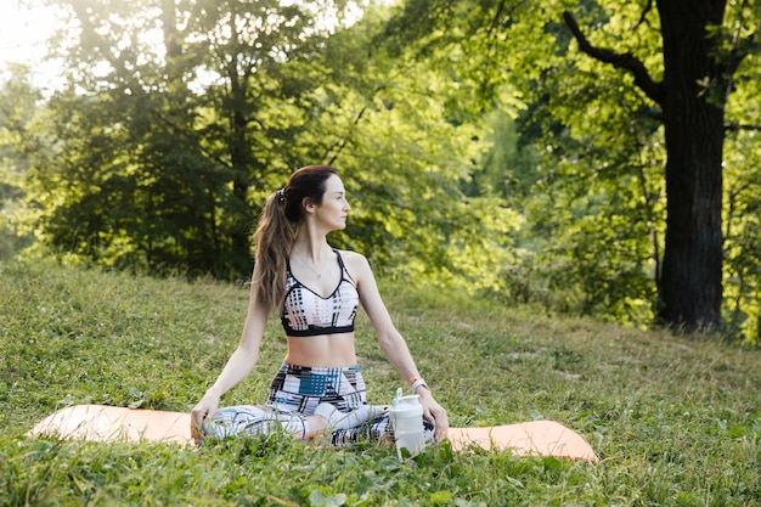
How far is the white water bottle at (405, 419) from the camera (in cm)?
350.4
